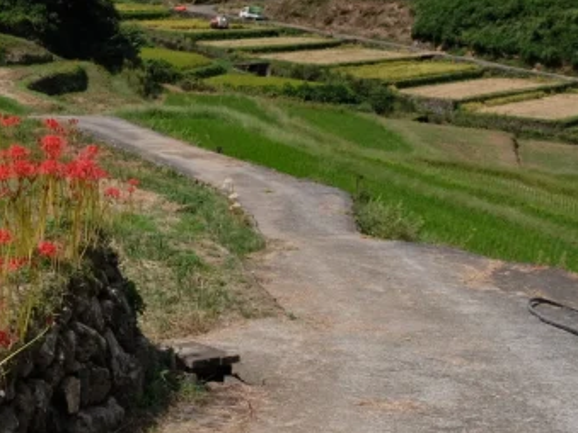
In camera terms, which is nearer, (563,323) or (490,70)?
(563,323)

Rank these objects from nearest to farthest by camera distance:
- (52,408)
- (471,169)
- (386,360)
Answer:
(52,408) → (386,360) → (471,169)

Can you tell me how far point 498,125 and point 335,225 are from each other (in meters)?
28.4

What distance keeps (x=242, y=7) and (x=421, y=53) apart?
53.1 ft

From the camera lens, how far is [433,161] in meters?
32.2

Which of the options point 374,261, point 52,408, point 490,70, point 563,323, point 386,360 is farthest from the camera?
point 490,70

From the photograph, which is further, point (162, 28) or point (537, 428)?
point (162, 28)

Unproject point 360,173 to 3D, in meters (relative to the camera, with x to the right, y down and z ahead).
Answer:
(1.59, -0.99, 24.43)

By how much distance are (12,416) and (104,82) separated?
31795 mm

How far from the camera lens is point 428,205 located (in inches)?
840

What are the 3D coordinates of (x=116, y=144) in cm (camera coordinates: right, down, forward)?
(-371, -156, 2278)

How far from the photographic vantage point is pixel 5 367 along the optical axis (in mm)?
6360

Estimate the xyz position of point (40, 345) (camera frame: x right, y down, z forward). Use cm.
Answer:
(-162, 84, 687)

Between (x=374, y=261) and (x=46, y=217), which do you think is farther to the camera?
(x=374, y=261)

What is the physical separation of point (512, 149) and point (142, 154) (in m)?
19.7

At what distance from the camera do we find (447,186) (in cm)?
2561

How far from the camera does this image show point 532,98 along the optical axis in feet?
170

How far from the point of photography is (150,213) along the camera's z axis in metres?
15.2

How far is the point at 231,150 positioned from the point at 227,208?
8352 millimetres

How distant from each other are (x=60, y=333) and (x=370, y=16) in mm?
67376

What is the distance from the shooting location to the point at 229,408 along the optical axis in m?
8.99

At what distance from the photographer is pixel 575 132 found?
4352cm

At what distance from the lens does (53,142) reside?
819cm
